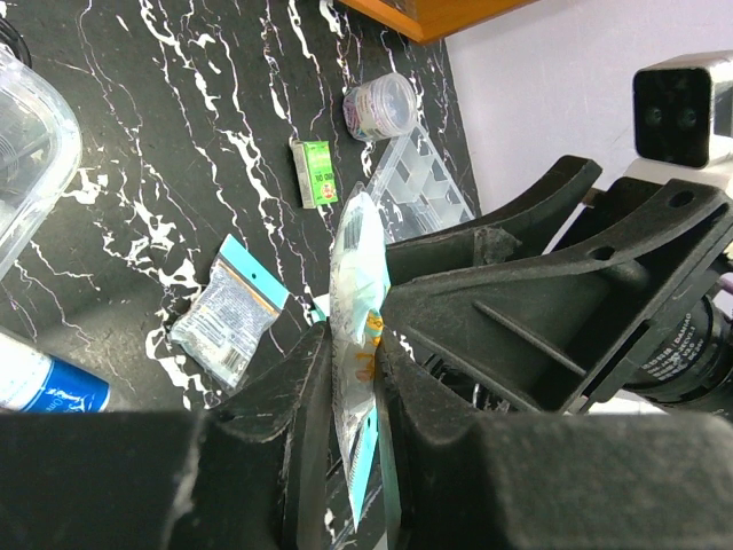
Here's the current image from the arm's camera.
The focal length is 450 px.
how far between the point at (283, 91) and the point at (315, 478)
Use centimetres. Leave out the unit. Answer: 38.2
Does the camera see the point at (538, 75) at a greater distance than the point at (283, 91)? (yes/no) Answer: yes
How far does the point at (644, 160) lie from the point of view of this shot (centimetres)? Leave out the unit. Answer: 20.6
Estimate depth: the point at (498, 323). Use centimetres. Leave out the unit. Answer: 16.5
